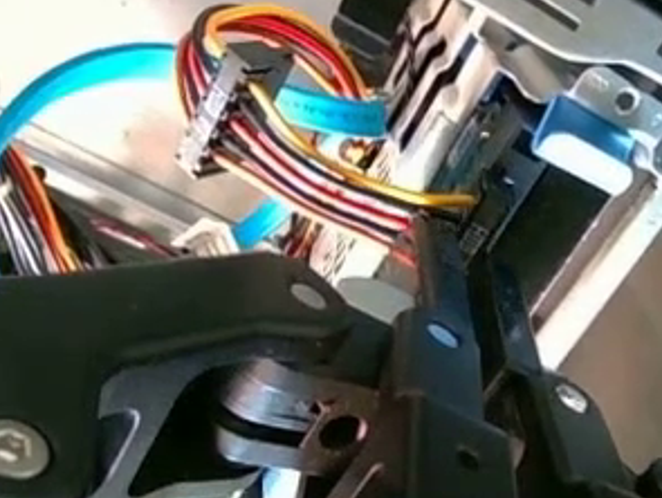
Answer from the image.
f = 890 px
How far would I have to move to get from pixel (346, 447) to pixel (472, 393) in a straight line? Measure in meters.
0.018 meters
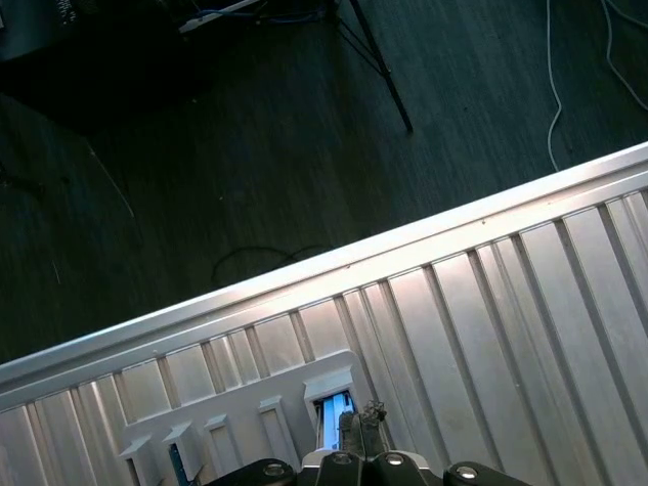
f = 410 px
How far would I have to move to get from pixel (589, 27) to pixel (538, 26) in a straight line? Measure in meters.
0.145 meters
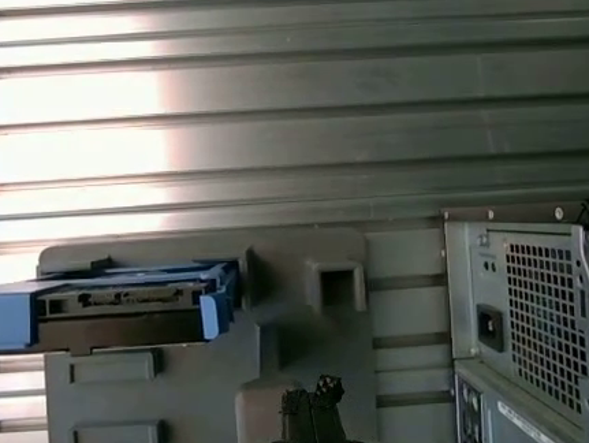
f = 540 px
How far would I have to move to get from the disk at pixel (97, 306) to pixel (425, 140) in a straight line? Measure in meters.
0.251 meters
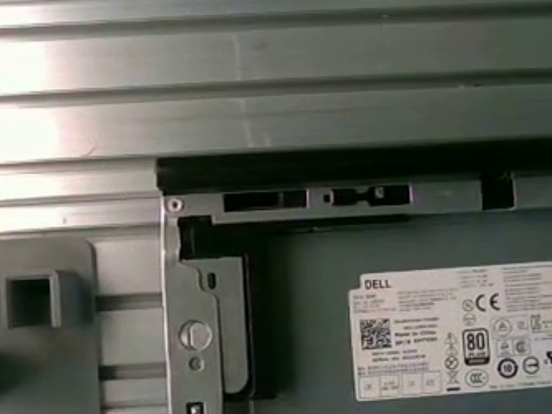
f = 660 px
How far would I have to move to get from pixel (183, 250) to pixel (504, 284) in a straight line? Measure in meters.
0.109 meters
